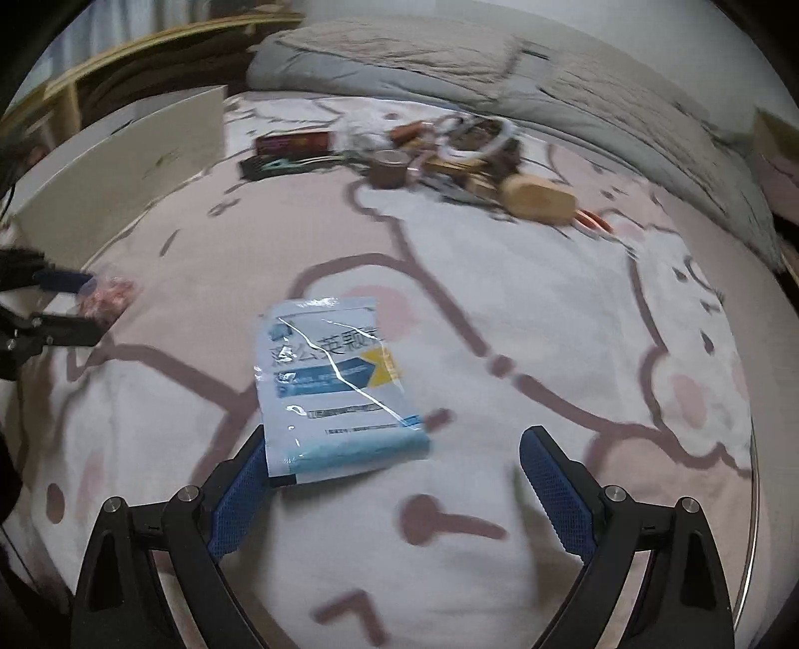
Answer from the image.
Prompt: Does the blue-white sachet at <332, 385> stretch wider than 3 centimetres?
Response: Yes

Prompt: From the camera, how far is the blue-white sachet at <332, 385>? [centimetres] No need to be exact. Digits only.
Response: 12

